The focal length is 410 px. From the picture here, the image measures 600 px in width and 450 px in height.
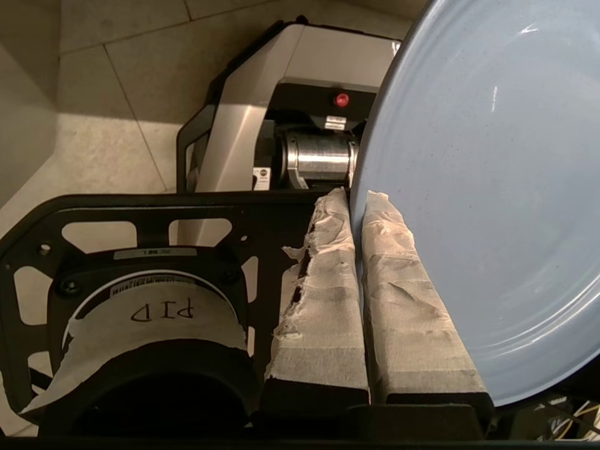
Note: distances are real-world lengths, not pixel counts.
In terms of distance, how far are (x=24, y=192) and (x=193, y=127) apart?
0.438m

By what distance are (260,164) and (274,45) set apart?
0.716ft

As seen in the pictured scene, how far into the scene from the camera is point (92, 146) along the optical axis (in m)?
0.894

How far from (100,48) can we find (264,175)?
41.6 centimetres

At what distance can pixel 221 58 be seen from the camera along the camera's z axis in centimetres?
90.6

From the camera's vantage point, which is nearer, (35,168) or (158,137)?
(35,168)

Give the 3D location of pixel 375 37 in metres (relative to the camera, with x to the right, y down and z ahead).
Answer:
(0.144, -0.353, 0.758)

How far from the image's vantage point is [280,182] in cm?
84.7

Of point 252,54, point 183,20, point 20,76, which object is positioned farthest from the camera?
point 183,20

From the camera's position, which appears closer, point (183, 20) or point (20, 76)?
point (20, 76)

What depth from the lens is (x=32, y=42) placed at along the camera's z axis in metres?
0.610

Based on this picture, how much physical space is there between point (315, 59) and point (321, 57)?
11 mm

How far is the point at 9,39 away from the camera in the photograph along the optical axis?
20.36 inches

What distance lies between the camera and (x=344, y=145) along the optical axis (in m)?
0.862

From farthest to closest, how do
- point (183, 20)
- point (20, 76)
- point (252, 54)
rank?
point (183, 20)
point (252, 54)
point (20, 76)

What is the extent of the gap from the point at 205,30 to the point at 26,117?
413 mm

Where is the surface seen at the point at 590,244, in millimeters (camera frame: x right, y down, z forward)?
(153, 10, 203)

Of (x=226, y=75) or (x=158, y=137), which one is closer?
(x=226, y=75)

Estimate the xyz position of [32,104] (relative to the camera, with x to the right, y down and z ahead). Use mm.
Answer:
(-414, -187, 647)

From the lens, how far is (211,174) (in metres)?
0.756

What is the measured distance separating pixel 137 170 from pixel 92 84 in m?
0.197

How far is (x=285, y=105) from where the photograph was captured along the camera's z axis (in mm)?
745

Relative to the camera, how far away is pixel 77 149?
88.7cm
